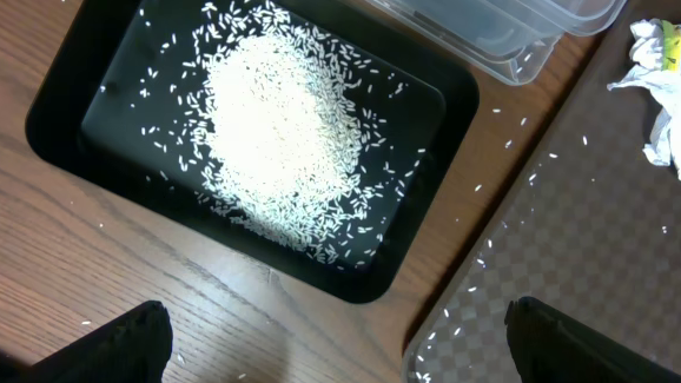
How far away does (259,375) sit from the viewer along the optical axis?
31.1 centimetres

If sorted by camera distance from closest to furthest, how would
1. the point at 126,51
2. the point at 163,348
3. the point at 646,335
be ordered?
the point at 163,348
the point at 126,51
the point at 646,335

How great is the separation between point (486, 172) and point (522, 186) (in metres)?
0.032

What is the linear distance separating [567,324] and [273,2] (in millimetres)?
292

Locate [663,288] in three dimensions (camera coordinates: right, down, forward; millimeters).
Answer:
(280, 84, 332)

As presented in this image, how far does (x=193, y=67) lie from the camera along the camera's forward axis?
0.289m

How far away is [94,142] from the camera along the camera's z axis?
0.938 feet

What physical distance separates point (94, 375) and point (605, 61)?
0.389m

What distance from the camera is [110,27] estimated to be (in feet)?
0.883

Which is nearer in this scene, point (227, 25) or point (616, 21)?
point (227, 25)

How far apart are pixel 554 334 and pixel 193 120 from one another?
0.912 ft

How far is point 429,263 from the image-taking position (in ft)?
1.040

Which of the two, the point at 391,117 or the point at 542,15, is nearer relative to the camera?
the point at 542,15

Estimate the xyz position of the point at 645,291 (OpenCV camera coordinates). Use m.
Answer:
(0.263, 0.086, 0.331)

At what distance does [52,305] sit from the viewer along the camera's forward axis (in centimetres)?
29.3

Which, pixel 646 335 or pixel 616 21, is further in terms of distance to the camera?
pixel 646 335

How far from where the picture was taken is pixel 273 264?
0.292 meters

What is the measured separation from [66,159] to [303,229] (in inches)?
7.08

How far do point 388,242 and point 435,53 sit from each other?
151 mm

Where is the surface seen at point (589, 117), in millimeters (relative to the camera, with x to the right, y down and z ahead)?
(208, -62, 318)

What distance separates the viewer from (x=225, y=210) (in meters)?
0.298

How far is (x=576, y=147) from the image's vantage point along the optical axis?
319 millimetres

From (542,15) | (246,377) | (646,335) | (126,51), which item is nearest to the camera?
(542,15)
